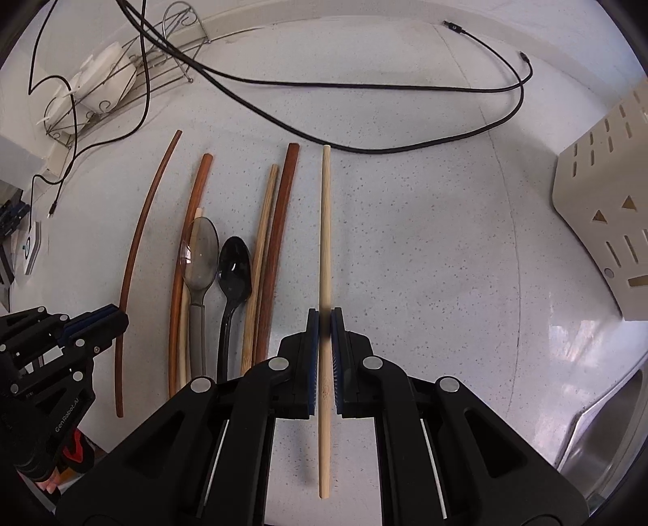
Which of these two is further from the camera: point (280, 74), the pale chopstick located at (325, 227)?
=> point (280, 74)
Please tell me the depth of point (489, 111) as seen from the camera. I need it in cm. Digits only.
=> 16.3
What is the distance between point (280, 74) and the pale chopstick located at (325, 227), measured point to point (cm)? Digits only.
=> 17.0
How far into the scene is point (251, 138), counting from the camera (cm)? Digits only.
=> 17.8
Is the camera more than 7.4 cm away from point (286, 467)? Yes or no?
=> yes
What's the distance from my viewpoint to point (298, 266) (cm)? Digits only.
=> 15.7
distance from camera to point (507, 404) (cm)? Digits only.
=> 12.4
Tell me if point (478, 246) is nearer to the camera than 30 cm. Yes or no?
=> yes
